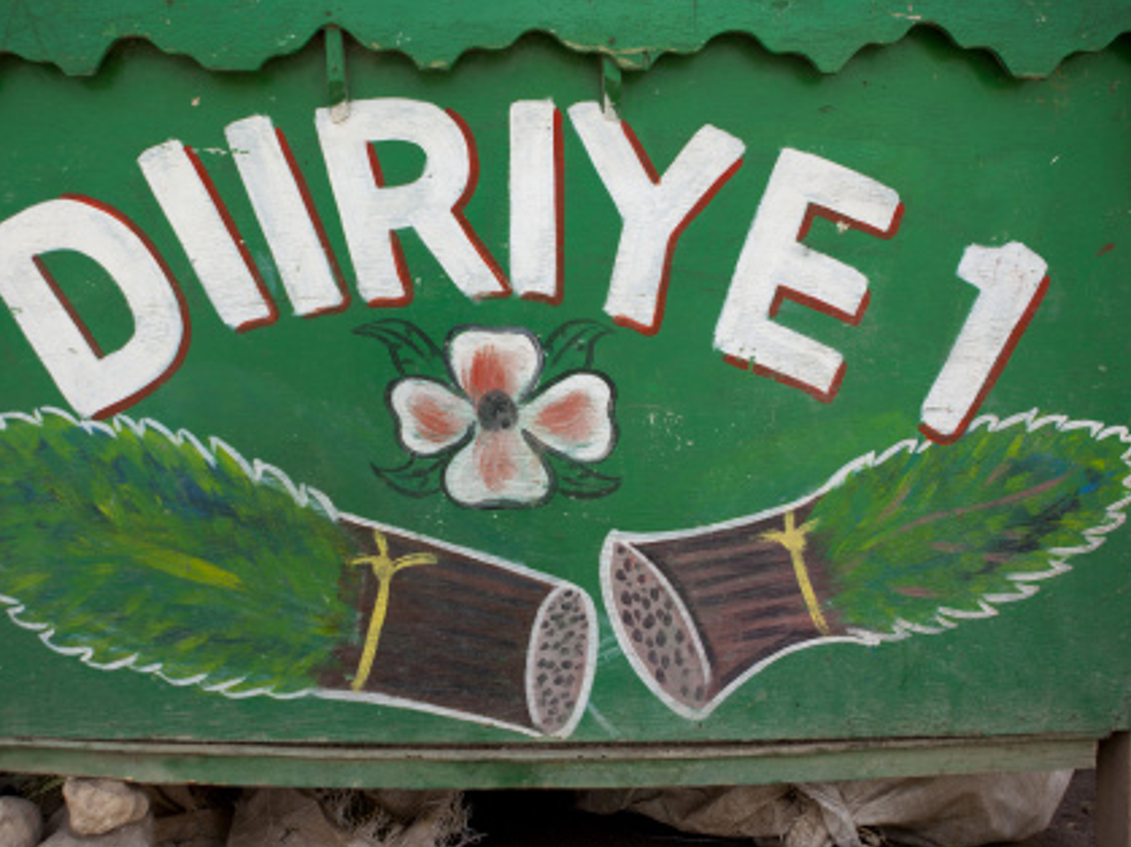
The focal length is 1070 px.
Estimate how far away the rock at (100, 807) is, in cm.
228.3
